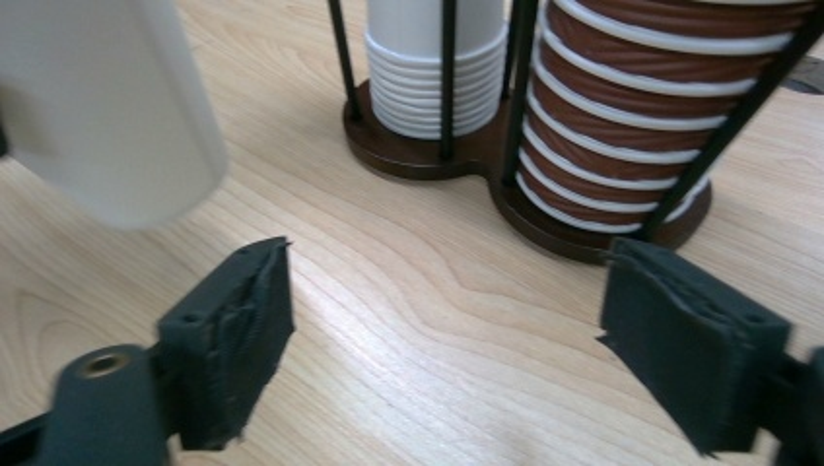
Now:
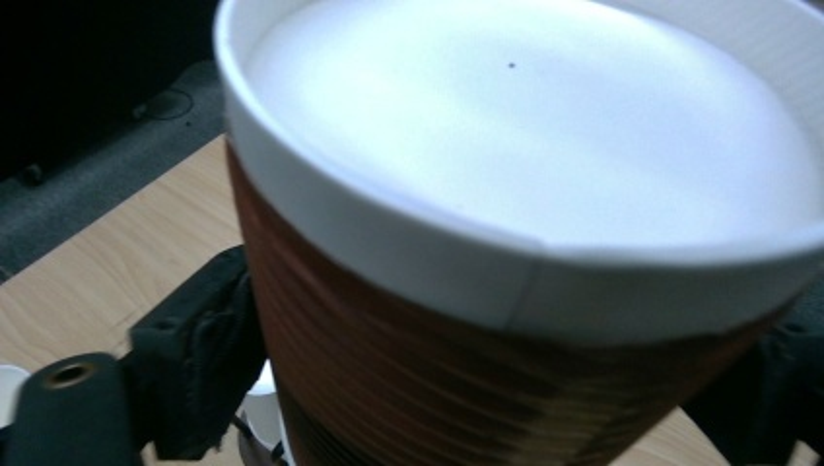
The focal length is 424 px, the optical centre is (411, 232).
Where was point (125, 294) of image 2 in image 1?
[190, 33]
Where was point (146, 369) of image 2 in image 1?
on the gripper
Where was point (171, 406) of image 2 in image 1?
on the gripper
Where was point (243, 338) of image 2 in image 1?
on the gripper
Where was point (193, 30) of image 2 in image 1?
out of view
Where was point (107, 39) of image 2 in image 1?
out of view
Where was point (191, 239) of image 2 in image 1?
out of view
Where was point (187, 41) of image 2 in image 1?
out of view
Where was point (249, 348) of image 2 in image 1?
on the gripper
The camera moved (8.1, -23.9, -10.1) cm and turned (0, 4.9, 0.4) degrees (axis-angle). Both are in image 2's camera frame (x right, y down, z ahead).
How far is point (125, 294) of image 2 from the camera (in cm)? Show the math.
Same point in image 1: (190, 33)
Lens distortion: small
With the camera's turn undone = (190, 33) rotated by (0, -4.9, -0.4) degrees = (140, 25)
Shift in y = 25 - 294 = -269 px
Pixels from centre = 25 - 232 = -207 px
Depth = (focal length · move down - pixels from centre · move ahead) / shift = (424 · (-23.9) - (-207) · (-10.1)) / (-269) = (-10133.6 - 2090.7) / (-269) = -12224.3 / (-269) = 45.4 cm
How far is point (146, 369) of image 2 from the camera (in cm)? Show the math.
Same point in image 1: it moves with the camera, so can't triangulate
Estimated depth ≈ 6.1 cm
